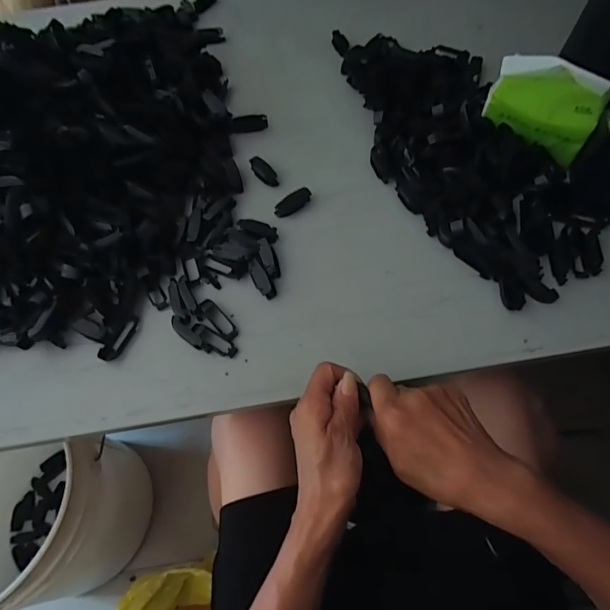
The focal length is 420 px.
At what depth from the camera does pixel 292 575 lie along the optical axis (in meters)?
0.299

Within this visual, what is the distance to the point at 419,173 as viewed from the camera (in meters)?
0.504

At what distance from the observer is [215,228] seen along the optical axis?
503 millimetres

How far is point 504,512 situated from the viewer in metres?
0.283

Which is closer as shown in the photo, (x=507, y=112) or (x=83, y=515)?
(x=507, y=112)

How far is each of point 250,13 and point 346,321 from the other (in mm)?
609

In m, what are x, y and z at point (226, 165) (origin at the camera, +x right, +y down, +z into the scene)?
(-0.103, -0.181, 0.548)

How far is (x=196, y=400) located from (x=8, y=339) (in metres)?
0.219

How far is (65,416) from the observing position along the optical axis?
42.4 centimetres

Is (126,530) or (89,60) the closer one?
(89,60)

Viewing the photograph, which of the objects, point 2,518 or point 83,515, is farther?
point 2,518

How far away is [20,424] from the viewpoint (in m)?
0.426

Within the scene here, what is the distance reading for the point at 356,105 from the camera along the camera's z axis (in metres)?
0.587

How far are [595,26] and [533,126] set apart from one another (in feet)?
0.532

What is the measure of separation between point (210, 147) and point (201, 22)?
1.060 feet

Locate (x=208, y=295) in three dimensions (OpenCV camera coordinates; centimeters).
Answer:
(-10.9, -1.1, 47.4)

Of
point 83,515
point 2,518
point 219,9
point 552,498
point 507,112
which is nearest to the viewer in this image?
point 552,498

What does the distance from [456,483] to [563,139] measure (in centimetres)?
42.3

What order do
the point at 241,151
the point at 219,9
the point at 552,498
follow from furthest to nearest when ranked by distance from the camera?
1. the point at 219,9
2. the point at 241,151
3. the point at 552,498

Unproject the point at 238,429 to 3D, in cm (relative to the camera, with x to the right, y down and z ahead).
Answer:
(-7.6, 14.4, 48.5)

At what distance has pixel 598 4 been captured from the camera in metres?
0.517

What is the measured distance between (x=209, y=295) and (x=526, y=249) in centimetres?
35.3

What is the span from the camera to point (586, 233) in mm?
466
